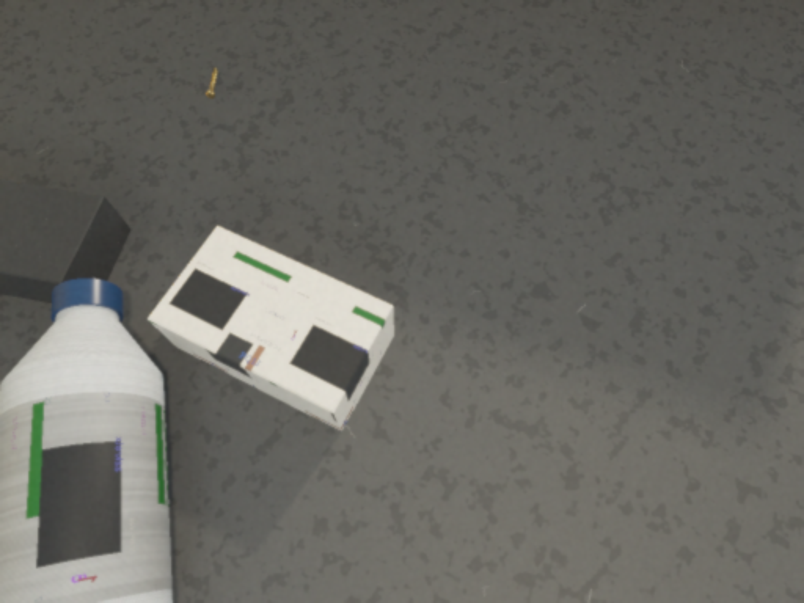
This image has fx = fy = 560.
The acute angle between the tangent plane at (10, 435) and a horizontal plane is 28 deg.
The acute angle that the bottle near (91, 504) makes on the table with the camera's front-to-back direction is 12 deg.
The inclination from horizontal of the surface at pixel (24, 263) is 0 deg.
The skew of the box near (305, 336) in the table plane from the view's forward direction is 63 deg.
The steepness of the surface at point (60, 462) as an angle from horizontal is 12 deg.
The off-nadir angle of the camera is 25 deg.
